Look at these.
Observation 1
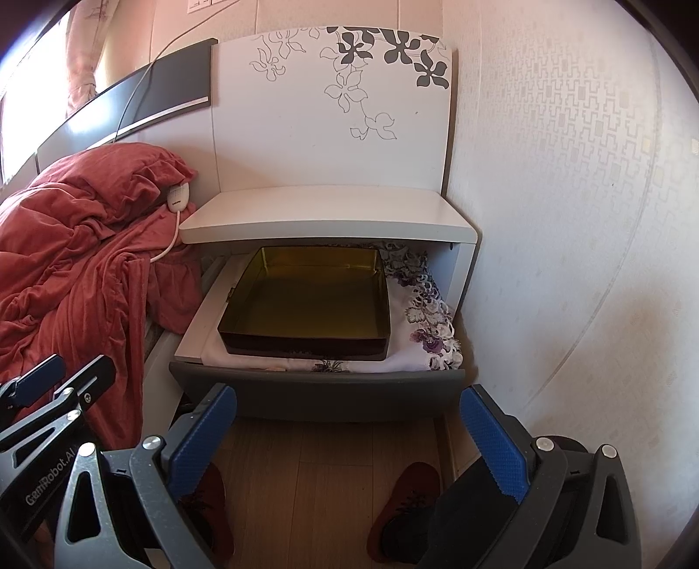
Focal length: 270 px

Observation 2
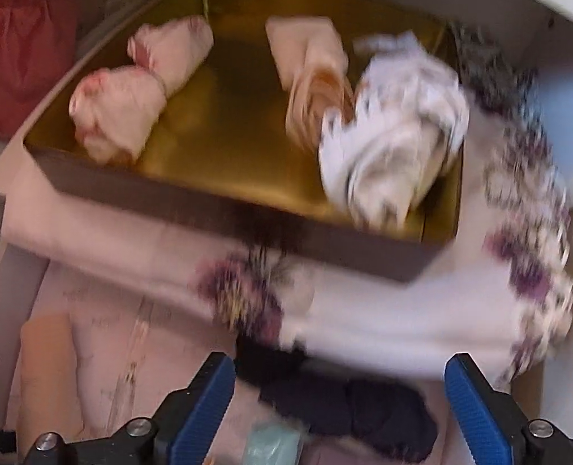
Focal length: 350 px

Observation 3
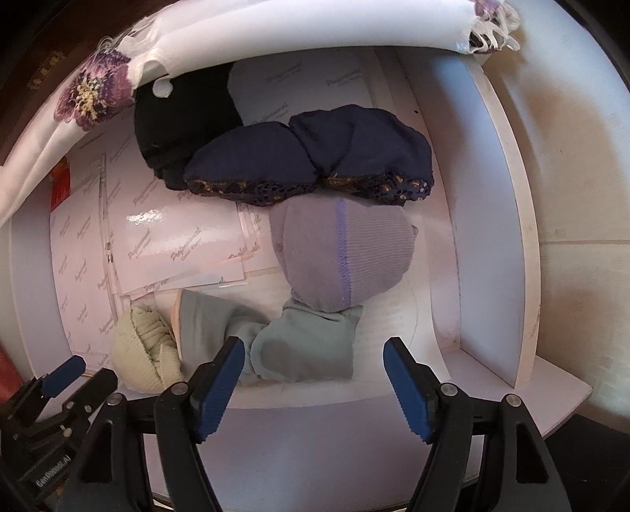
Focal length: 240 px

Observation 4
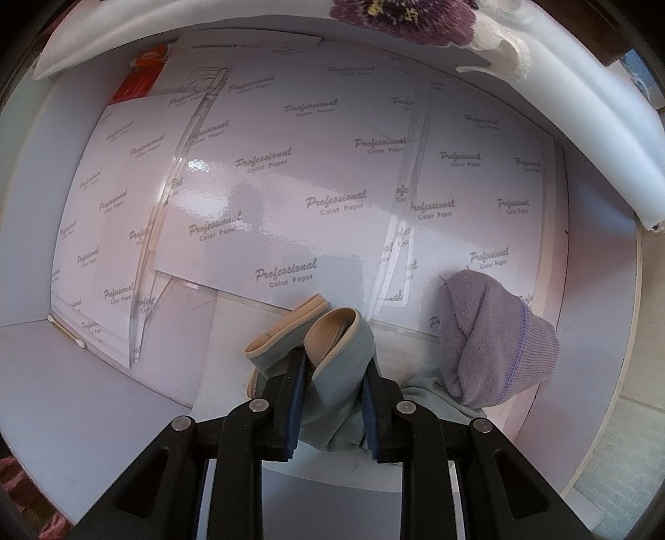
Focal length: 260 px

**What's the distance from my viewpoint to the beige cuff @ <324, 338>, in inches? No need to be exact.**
4

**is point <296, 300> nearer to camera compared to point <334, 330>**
Nope

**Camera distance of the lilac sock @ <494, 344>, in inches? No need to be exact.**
4

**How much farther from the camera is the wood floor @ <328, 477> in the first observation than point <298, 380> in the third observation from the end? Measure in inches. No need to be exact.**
11

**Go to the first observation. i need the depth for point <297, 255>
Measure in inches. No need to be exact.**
26

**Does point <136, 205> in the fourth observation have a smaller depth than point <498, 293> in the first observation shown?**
Yep

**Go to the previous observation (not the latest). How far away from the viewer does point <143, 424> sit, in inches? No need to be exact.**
2

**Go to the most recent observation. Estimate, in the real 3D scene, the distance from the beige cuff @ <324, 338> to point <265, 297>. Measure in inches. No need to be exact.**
2

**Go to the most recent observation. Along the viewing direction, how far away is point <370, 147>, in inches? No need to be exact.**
5

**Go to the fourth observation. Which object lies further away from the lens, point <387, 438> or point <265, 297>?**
point <265, 297>

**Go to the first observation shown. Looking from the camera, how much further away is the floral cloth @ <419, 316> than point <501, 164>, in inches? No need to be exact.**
7

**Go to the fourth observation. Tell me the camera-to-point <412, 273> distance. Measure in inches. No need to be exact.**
5

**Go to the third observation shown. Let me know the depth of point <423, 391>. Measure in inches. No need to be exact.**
3

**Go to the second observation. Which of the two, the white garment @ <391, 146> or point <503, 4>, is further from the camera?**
point <503, 4>

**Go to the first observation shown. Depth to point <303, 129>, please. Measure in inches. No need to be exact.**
22

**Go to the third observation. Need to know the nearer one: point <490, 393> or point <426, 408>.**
point <426, 408>

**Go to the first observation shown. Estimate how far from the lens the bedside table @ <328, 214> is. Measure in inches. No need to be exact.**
18

